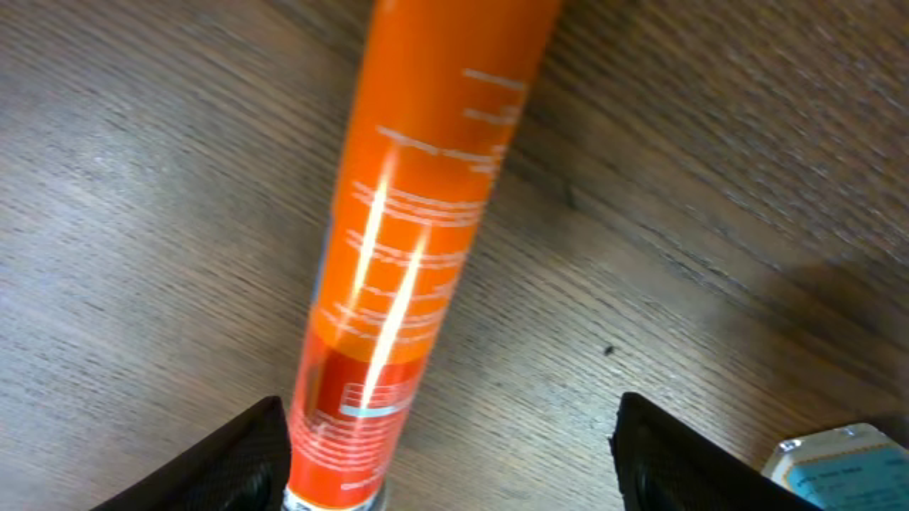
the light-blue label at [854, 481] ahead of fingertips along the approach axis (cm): 1.2
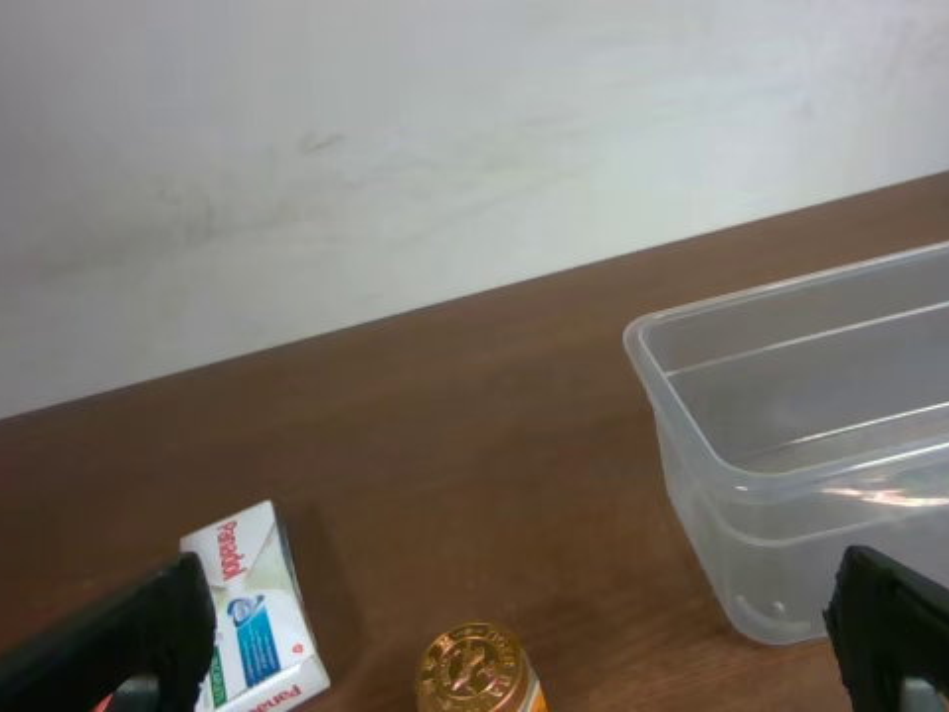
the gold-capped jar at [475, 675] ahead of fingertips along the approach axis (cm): 7.8
